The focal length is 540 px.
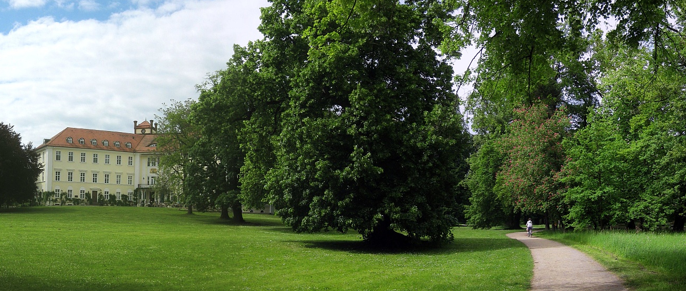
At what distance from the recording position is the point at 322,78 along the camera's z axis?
24.2 meters

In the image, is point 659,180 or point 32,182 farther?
point 32,182

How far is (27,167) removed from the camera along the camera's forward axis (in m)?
56.0

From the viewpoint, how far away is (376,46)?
23715 mm

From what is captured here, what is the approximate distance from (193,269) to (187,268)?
0.60 feet

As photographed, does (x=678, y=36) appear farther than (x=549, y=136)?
No

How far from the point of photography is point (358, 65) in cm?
2373

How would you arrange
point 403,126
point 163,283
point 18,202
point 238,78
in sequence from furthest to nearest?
1. point 18,202
2. point 238,78
3. point 403,126
4. point 163,283

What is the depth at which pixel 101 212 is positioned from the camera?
52.6m

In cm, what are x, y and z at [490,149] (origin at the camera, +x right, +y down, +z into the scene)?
(1220, 30, 4351)

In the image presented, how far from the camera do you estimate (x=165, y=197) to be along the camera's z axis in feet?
245

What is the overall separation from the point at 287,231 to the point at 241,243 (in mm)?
12096

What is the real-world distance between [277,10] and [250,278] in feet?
51.1

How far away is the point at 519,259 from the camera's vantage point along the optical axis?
1824cm

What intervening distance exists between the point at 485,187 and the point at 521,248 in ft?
84.1

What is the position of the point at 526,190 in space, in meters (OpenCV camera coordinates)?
(12.14, 2.95, 34.76)

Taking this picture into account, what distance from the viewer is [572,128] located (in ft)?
138

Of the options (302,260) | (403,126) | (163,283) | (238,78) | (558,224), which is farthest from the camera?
(558,224)

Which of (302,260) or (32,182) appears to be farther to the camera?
(32,182)

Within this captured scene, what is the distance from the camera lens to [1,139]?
2091 inches

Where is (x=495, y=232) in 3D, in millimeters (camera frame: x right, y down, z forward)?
(13280, 7558, 45963)

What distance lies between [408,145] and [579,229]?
13.8 metres

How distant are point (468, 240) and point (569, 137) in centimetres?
973
